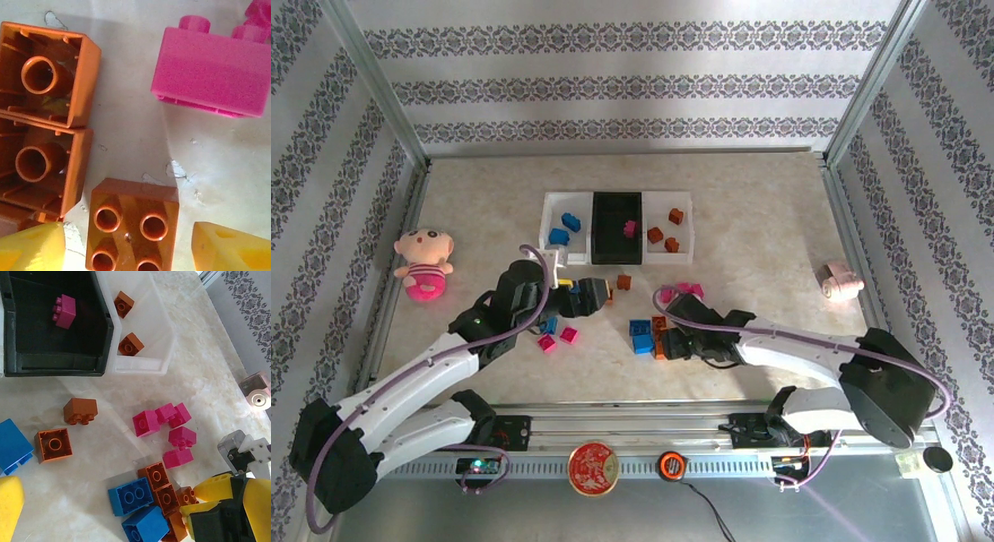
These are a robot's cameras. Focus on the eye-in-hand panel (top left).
The estimated distance from the spot at pixel <184, 194> to the magenta brick seen at <213, 72> is 55 millimetres.
The four-stud orange lego seen at <130, 230> sits 89 millimetres from the camera.
The picture puts the spot at pixel <197, 177> at a depth of 104 millimetres.
The camera sees the spot at pixel <184, 194> at a depth of 105 millimetres.
The magenta brick seen at <213, 72> appears at a camera distance of 70 millimetres.
Of the two, the spot at pixel <140, 129> and the spot at pixel <181, 77>, the farther is the spot at pixel <140, 129>.
A string stretched from the four-stud orange lego seen at <130, 230> to the spot at pixel <76, 140> would measure 37 millimetres.
The distance between the lens and the spot at pixel <76, 140> is 87 millimetres.
